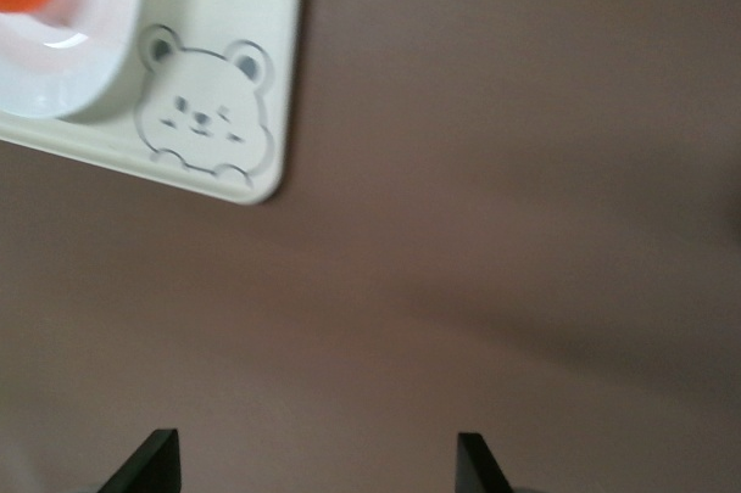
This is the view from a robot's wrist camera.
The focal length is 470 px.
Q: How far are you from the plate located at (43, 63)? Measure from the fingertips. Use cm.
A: My estimate: 35.7 cm.
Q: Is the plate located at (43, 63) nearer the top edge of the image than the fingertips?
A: Yes.
